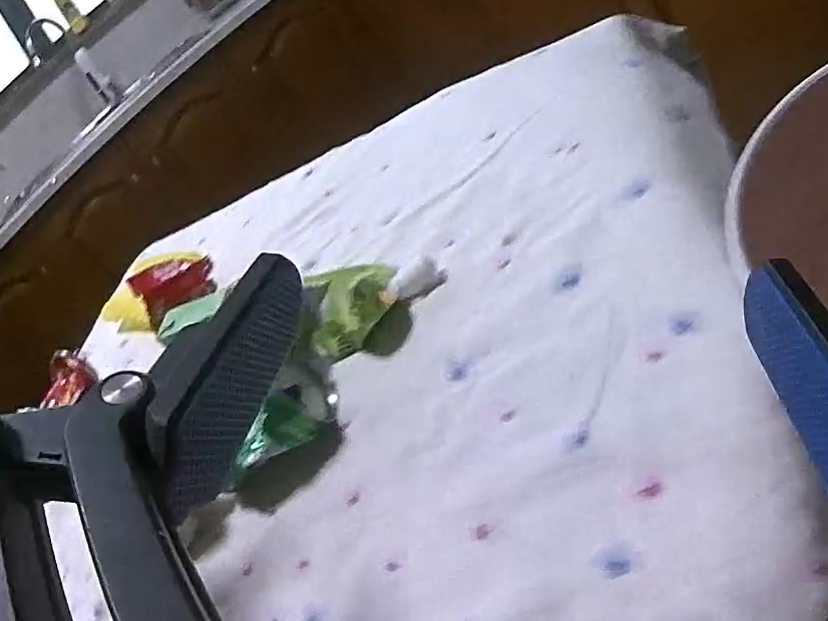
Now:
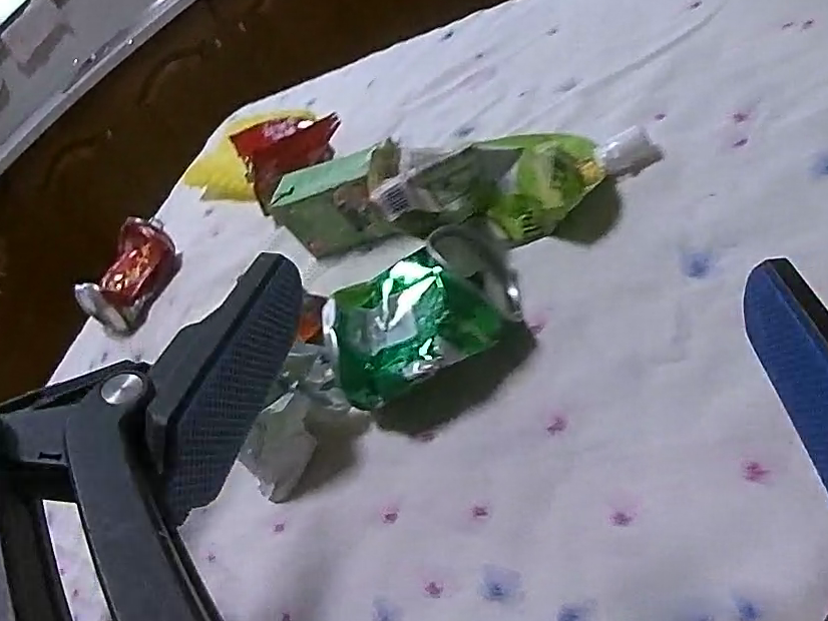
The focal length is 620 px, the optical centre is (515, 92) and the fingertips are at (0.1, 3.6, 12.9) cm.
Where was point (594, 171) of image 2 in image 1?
[388, 297]
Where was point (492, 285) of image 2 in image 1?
[311, 394]
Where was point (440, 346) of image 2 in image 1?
[266, 441]
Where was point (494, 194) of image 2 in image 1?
[316, 320]
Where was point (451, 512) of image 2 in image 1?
[286, 566]
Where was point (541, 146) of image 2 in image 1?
[356, 277]
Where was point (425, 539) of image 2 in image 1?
[269, 586]
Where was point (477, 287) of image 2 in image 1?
[292, 397]
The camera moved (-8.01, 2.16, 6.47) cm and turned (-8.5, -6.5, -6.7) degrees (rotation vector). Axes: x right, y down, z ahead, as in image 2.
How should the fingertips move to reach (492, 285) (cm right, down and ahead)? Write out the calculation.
Match in image 1: (311, 394)
Lens distortion: too large to triangulate
Estimated depth ≈ 25.0 cm
Right of the camera ≈ -1.0 cm
Down from the camera ≈ 8.1 cm
Offset = (right, down, depth) − fingertips = (-1.0, 8.1, 25.0) − (0.1, 3.6, 12.9) = (-1.1, 4.5, 12.1) cm
Between the fingers? no
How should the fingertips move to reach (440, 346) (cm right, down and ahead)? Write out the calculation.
Match in image 1: (266, 441)
Lens distortion: too large to triangulate
Estimated depth ≈ 21.9 cm
Right of the camera ≈ -2.8 cm
Down from the camera ≈ 9.6 cm
Offset = (right, down, depth) − fingertips = (-2.8, 9.6, 21.9) − (0.1, 3.6, 12.9) = (-2.9, 6.0, 9.0) cm
Between the fingers? no
